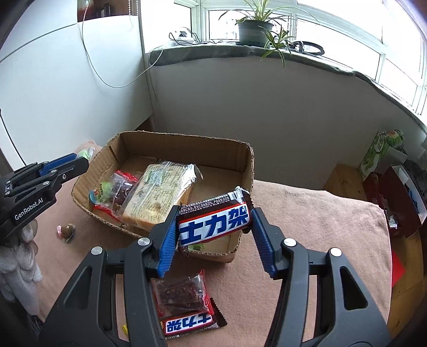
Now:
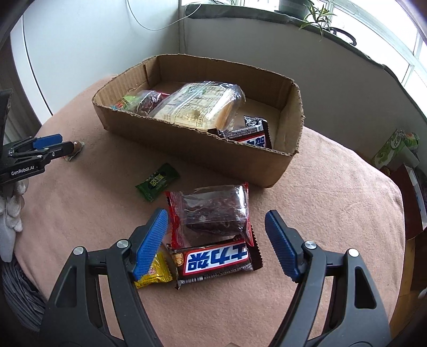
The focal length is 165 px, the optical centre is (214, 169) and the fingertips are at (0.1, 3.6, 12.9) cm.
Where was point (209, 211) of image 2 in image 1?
[174, 296]
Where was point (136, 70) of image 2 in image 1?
[103, 154]
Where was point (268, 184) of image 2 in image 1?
[227, 260]
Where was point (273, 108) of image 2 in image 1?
[234, 172]
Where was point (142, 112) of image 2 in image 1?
[114, 205]
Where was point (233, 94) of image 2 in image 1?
[187, 181]
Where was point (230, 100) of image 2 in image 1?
[185, 188]
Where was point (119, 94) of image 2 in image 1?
[93, 181]
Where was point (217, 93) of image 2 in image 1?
[172, 182]
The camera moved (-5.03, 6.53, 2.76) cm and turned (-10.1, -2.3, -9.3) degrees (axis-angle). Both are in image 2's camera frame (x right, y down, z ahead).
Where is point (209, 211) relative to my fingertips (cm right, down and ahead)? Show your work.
Same point in image 1: (174, 296)
Lens distortion: too large to triangulate
Depth by eye ≈ 12.1 cm
Right of the camera = (x - centre x) * depth / focal length = (209 - 214) * 12.1 / 165 = -0.4 cm
Down from the camera = (y - centre y) * depth / focal length = (211 - 169) * 12.1 / 165 = 3.1 cm
Offset = (right, down, depth) - fingertips = (-0.4, 3.1, 12.1) - (0.1, 3.6, 12.9) = (-0.5, -0.5, -0.8) cm
Between the fingers? yes
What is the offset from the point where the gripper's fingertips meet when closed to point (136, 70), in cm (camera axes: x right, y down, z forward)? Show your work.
Same point in image 1: (103, 154)
Lens distortion: too large to triangulate
Depth by eye ≈ 22.3 cm
Right of the camera ≈ -13.5 cm
Down from the camera ≈ -17.0 cm
Offset = (right, down, depth) - fingertips = (-13.5, -17.0, 22.3) - (0.1, 3.6, 12.9) = (-13.6, -20.6, 9.4) cm
Between the fingers? no
